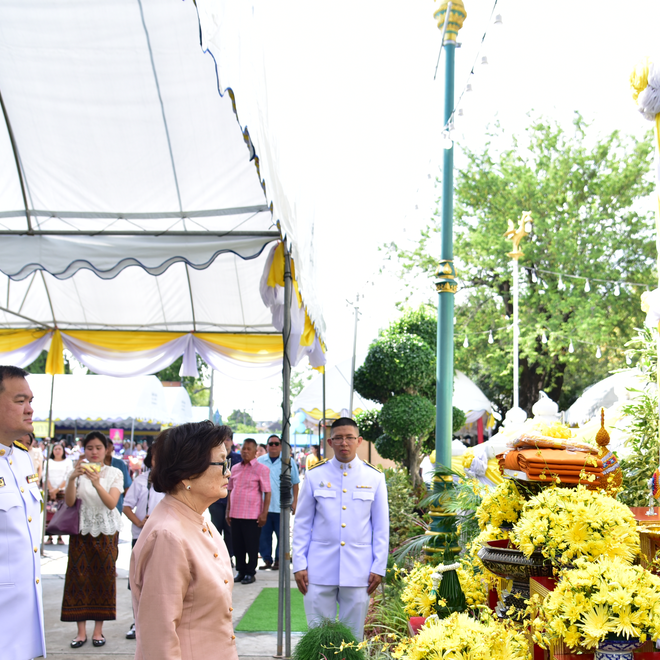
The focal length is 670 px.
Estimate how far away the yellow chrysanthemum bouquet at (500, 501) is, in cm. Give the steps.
Edge pixels: (478, 526), (524, 497)
Physical span ≈ 24.4 cm
Span in pixels = √((524 − 478)² + (526 − 497)²) = 54 px
Depth = focal length × physical span ÷ span in pixels = 670 × 24.4 ÷ 54 = 302.7 cm
